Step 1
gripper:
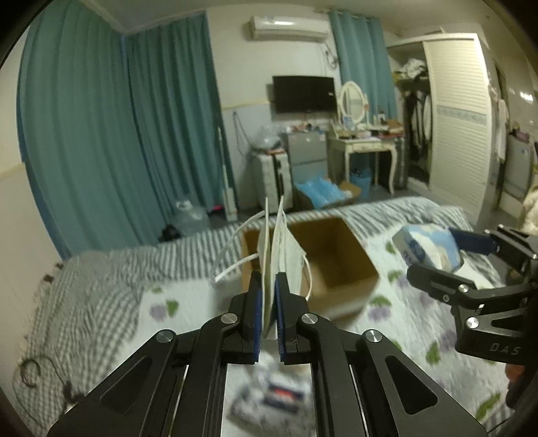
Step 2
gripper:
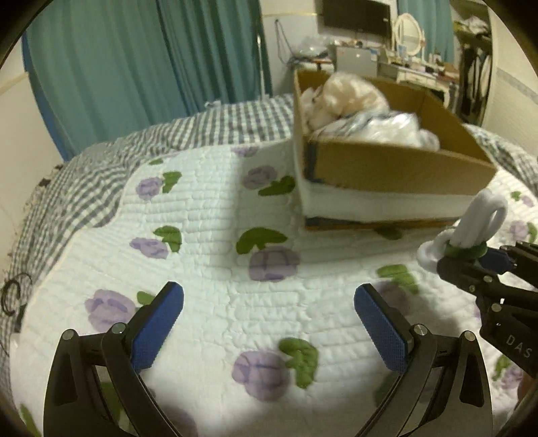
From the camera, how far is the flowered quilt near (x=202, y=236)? 0.7 ft
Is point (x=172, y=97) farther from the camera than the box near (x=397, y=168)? yes
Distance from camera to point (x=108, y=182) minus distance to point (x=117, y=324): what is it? 0.6 ft
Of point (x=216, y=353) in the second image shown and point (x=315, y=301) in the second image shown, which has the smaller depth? point (x=216, y=353) in the second image shown
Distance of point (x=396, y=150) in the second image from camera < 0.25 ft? no
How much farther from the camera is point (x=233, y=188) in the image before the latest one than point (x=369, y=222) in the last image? 6.8 ft
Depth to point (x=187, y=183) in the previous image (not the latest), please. 7.0 ft
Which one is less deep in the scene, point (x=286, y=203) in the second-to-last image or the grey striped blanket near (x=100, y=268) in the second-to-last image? the grey striped blanket near (x=100, y=268) in the second-to-last image
